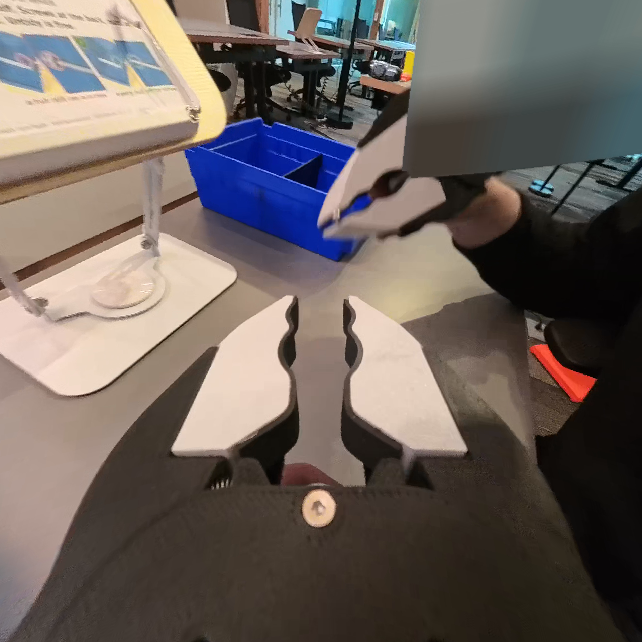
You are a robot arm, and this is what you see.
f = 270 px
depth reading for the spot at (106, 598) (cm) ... 3.9
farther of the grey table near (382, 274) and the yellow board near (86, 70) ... grey table
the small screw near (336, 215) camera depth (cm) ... 19.1
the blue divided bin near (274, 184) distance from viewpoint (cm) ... 37.0
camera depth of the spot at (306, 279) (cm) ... 38.9
